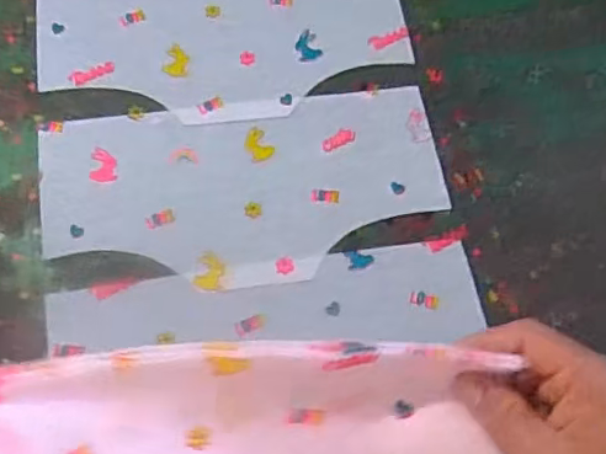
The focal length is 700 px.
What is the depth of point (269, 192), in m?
0.530
